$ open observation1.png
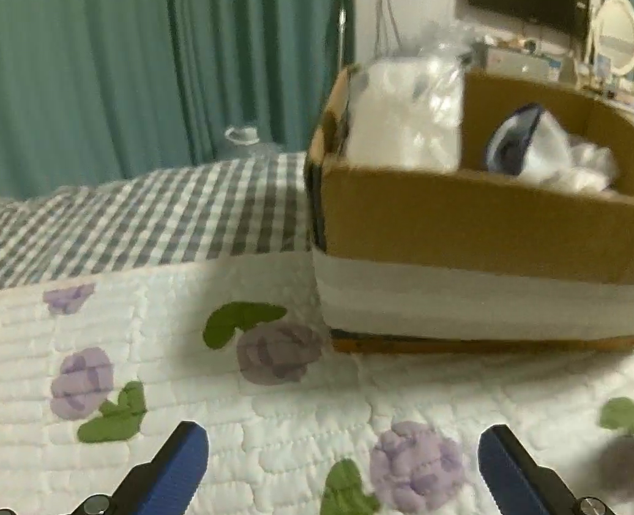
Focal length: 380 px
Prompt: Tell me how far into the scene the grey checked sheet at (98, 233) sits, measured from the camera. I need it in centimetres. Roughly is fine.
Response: 32 cm

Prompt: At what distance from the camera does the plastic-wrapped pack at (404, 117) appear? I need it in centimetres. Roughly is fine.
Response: 15 cm

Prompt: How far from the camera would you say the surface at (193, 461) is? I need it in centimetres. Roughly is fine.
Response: 10 cm

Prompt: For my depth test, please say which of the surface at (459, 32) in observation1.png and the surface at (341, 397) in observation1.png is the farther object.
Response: the surface at (459, 32) in observation1.png

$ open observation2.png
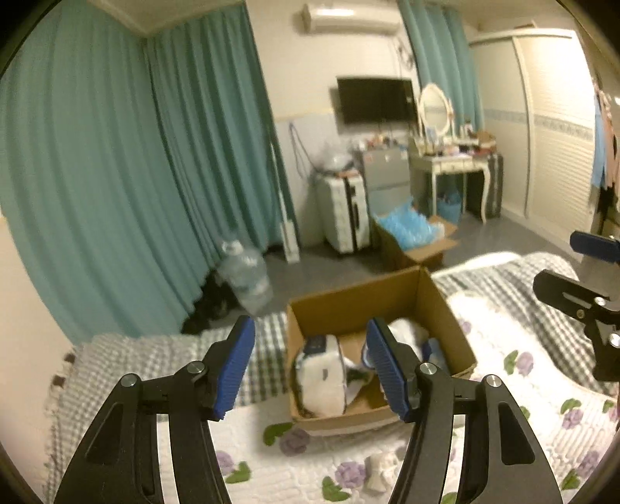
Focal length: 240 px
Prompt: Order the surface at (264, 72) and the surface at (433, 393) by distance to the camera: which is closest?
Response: the surface at (433, 393)

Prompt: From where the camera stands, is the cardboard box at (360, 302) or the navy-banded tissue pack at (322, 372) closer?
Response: the navy-banded tissue pack

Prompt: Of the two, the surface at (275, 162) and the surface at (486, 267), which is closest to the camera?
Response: the surface at (486, 267)

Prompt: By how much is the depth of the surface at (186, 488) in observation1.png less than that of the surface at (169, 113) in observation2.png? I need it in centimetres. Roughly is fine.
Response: 133 cm

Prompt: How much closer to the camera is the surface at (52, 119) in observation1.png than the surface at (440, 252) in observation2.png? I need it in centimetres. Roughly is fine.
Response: 59 cm

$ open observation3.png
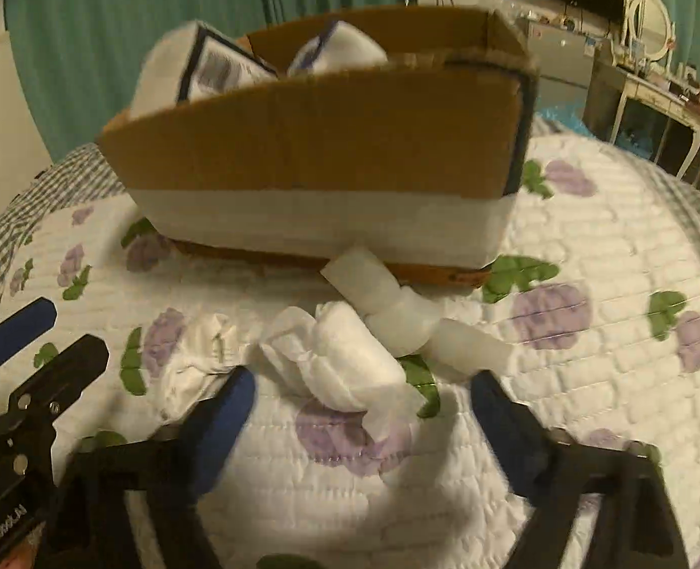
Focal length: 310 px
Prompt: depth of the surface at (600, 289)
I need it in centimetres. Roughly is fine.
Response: 14 cm

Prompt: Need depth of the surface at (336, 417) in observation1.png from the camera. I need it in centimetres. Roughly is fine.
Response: 18 cm

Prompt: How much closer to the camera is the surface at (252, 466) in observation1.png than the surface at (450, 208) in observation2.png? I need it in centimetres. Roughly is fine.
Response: 160 cm

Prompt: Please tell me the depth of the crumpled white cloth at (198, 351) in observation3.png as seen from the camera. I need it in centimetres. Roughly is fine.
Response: 13 cm

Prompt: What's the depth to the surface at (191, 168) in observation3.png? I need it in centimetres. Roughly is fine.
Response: 12 cm

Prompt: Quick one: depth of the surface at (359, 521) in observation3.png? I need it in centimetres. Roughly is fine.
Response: 10 cm

